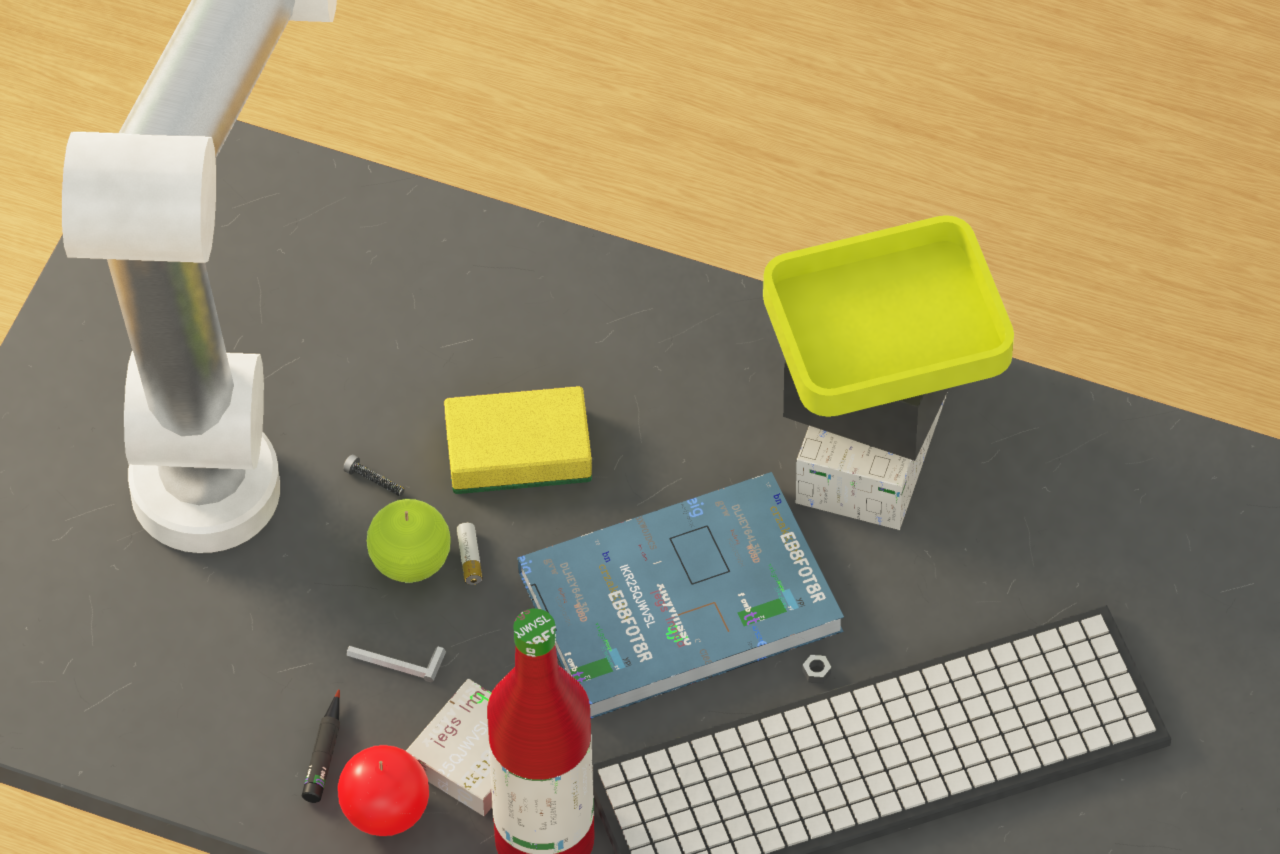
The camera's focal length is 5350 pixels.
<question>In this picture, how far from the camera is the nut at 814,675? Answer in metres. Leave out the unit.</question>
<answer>4.15</answer>
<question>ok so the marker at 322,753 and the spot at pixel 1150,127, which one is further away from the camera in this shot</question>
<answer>spot at pixel 1150,127</answer>
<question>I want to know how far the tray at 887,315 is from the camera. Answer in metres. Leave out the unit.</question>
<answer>4.18</answer>
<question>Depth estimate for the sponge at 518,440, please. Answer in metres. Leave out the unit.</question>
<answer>4.25</answer>
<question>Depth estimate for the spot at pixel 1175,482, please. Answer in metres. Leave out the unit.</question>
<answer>4.26</answer>
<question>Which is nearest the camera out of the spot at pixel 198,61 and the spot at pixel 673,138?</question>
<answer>spot at pixel 198,61</answer>
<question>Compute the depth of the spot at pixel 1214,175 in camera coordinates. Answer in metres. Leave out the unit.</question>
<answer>5.38</answer>
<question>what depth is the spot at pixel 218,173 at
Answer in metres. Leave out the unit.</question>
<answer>4.45</answer>
